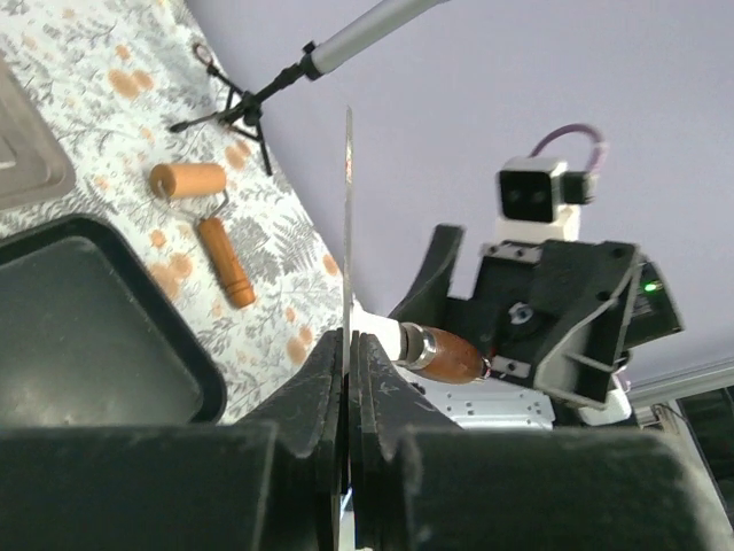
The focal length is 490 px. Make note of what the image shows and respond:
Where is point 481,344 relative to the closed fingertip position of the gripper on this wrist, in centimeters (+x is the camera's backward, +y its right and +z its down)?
(-18.2, 8.1, 2.6)

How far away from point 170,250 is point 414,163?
415mm

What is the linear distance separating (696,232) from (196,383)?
71.9cm

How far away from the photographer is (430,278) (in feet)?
1.101

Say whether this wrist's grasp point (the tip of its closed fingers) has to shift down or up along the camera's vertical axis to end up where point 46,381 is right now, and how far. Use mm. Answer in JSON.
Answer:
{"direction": "down", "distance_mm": 66}

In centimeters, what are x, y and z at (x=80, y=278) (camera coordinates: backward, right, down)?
(-45.2, -26.7, 0.3)

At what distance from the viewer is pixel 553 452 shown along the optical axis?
0.107 feet

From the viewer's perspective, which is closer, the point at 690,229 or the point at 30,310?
the point at 30,310

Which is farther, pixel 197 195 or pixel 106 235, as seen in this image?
pixel 197 195

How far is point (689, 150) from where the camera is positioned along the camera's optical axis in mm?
688

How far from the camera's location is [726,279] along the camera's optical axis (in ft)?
2.426

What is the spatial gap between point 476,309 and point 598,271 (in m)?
0.084

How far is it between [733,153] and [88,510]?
2.778 ft

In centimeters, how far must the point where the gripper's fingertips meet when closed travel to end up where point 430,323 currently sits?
19.2

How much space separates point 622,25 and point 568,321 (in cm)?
57.5

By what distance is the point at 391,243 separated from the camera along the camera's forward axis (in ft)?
2.836

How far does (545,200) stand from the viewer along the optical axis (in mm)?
344

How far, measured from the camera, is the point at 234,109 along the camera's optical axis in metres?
0.704

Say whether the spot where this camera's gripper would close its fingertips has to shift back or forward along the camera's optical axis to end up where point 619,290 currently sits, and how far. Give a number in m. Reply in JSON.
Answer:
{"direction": "forward", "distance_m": 0.134}

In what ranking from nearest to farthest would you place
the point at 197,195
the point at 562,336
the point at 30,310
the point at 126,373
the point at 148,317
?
the point at 562,336 < the point at 30,310 < the point at 126,373 < the point at 148,317 < the point at 197,195

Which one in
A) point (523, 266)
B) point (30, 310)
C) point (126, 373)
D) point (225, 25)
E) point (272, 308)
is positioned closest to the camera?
point (523, 266)

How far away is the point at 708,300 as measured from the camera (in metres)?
0.757

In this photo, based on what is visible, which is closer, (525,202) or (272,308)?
(525,202)

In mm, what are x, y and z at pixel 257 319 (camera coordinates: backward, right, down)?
(-641, -143, 58)

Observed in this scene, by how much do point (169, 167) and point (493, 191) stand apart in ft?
1.571

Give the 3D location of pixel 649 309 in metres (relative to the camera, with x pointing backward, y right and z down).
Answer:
(-0.354, 0.203, 0.024)

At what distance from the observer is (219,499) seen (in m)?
0.030
